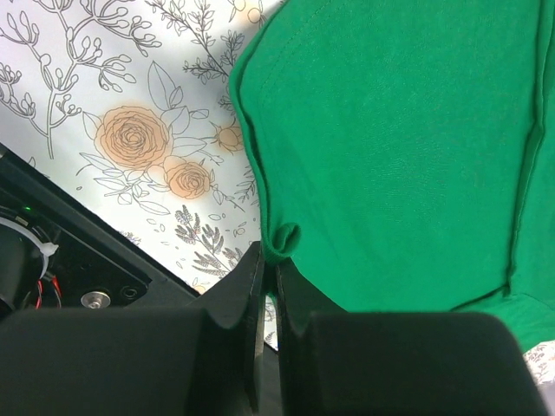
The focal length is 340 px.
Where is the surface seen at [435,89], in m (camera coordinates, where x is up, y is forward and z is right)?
(0.078, 0.216, 0.106)

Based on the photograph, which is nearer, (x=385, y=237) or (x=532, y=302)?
(x=385, y=237)

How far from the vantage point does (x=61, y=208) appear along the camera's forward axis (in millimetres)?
208

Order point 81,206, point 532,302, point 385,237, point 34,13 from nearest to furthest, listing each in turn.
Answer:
1. point 34,13
2. point 81,206
3. point 385,237
4. point 532,302

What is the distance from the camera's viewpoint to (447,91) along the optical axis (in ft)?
0.717

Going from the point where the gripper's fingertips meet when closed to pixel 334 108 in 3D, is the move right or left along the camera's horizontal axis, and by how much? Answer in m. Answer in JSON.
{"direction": "right", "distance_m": 0.040}

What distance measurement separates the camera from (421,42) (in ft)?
0.638

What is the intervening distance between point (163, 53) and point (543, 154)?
285 mm

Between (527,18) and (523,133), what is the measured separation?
84mm

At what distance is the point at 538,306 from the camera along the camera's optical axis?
1.317 feet

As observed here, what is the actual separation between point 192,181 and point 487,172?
0.230m

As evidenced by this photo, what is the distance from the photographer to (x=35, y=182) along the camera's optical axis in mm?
194

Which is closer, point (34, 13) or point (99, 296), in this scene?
point (34, 13)

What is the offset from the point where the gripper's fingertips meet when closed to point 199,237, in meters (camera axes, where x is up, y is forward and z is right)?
(-0.001, 0.096, -0.050)

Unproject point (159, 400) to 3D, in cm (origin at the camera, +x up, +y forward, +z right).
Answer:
(-2.0, 3.5, -1.1)

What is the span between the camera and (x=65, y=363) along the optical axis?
3.1 centimetres

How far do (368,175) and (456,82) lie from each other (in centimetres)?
8.0

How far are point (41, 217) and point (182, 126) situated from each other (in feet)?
0.342

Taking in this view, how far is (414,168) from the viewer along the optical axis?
250 mm

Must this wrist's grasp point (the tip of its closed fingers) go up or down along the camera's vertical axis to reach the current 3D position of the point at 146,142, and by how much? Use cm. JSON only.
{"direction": "up", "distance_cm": 5.8}

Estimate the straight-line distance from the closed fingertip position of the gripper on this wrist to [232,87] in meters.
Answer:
0.093

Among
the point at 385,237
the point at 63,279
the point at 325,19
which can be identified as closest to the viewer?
the point at 325,19

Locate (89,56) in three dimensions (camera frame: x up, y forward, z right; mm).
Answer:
(75, 164, -88)

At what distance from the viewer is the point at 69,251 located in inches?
8.76

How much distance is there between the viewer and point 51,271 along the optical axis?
0.225m

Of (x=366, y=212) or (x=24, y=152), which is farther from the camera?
(x=366, y=212)

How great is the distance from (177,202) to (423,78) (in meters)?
0.175
